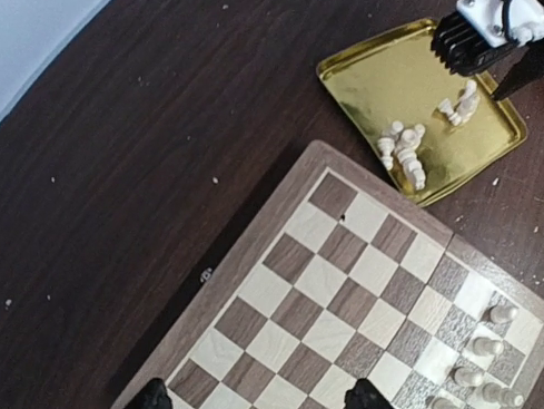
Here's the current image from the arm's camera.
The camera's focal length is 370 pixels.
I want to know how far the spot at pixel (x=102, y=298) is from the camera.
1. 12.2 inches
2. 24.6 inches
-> 1
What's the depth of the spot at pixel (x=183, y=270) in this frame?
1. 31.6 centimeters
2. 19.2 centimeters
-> 1
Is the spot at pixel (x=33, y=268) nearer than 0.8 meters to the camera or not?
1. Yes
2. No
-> 1
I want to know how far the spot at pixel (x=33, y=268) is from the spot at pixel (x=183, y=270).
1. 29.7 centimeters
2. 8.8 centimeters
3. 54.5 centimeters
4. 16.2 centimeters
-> 4
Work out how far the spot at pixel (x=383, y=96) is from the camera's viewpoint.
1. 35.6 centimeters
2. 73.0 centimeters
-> 1
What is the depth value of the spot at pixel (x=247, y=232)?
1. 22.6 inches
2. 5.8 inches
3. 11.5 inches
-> 3
